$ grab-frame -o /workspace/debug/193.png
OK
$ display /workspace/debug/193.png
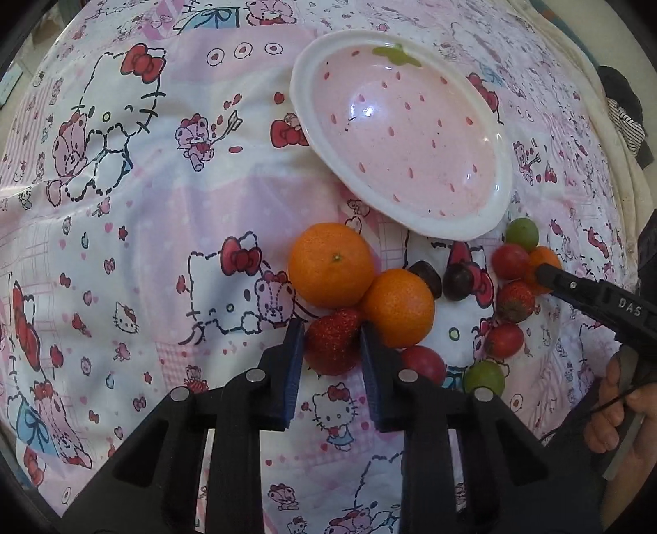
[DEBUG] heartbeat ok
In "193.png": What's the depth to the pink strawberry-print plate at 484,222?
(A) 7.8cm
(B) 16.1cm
(B) 16.1cm
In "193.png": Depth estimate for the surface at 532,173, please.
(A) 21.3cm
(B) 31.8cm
(A) 21.3cm
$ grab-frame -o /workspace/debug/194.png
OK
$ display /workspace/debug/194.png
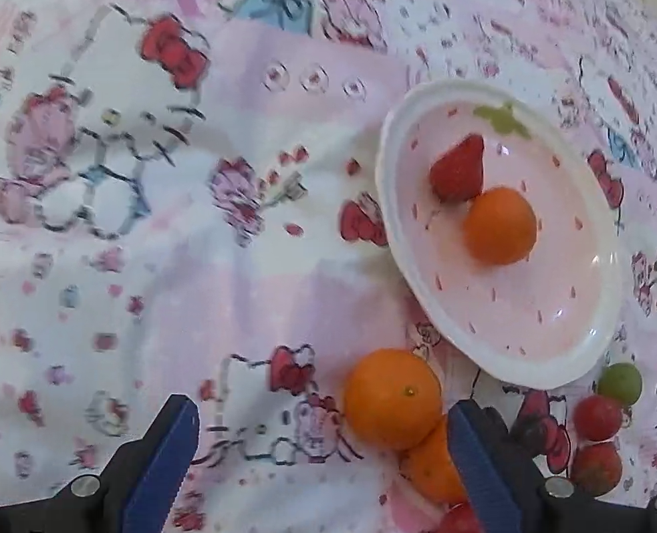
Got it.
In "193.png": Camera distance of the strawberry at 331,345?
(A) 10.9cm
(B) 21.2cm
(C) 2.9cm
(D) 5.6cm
(A) 10.9cm
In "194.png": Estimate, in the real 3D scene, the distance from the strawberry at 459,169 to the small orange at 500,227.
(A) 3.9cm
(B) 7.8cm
(A) 3.9cm
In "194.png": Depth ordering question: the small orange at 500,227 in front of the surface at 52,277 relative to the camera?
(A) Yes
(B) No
(B) No
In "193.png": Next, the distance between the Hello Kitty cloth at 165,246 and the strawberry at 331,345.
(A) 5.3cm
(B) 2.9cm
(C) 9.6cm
(C) 9.6cm
